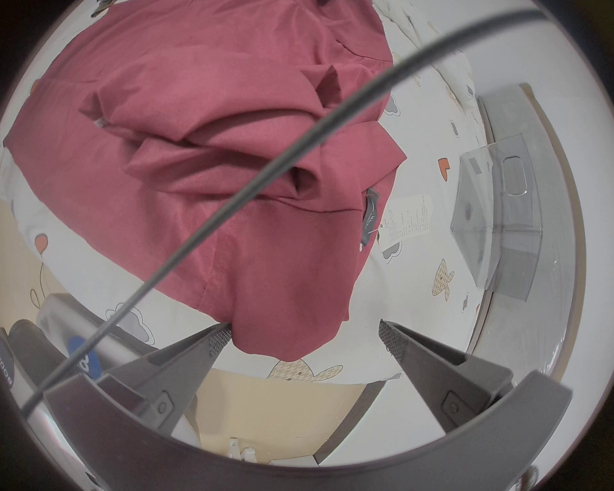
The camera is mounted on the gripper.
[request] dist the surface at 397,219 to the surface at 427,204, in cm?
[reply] 7.6 cm
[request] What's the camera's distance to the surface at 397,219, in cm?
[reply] 16.8 cm
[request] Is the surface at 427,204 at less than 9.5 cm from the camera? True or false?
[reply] false
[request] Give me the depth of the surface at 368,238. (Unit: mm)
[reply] 138 mm
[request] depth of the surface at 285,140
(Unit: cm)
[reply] 6.9 cm
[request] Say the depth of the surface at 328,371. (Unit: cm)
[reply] 14.5 cm
